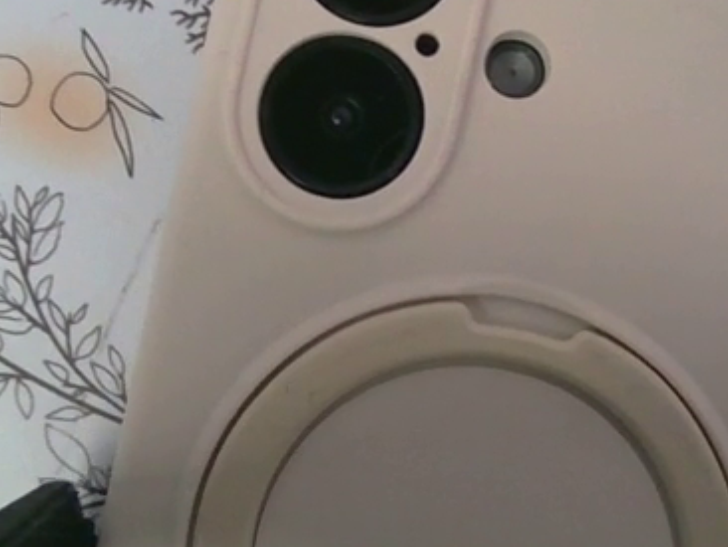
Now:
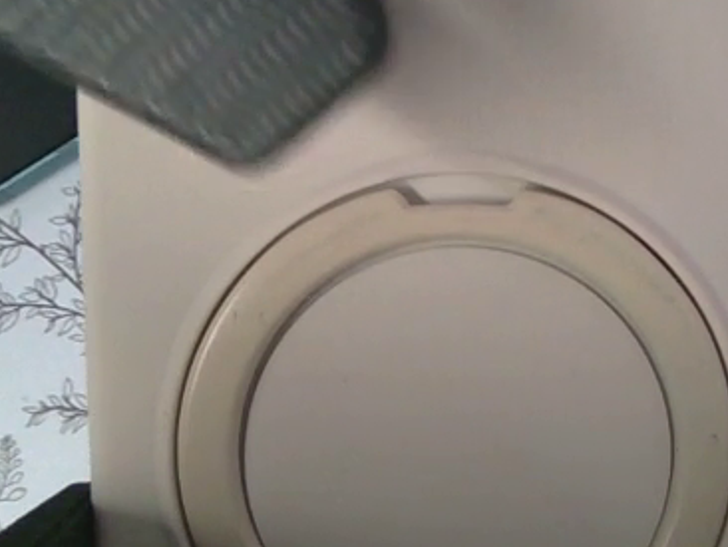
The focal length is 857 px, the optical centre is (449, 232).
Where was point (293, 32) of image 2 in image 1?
moved
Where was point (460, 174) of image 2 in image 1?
moved
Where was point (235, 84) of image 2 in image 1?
moved
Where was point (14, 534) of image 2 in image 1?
on the gripper
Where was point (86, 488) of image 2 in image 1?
on the gripper
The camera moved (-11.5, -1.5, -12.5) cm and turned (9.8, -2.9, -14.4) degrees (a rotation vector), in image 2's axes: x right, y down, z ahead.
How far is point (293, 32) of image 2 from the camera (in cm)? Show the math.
Same point in image 1: it moved, so can't triangulate
Estimated depth ≈ 6.3 cm
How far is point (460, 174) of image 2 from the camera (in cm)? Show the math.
Same point in image 1: it moved, so can't triangulate
Estimated depth ≈ 8.6 cm
